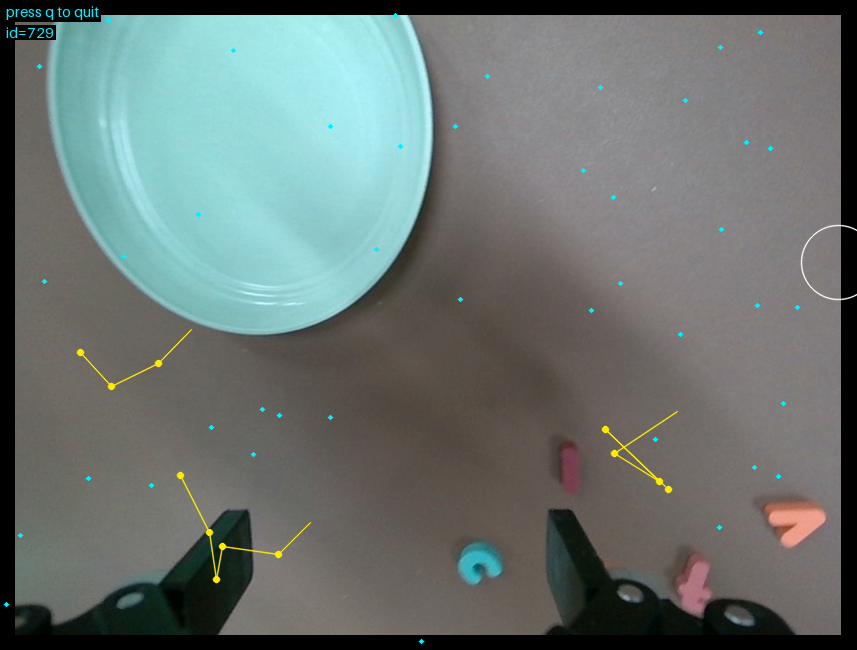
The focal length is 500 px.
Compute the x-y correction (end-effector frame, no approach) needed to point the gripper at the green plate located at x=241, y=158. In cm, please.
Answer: 8.8 to the left / 14.2 up
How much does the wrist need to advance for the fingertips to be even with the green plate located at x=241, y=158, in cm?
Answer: 10.6
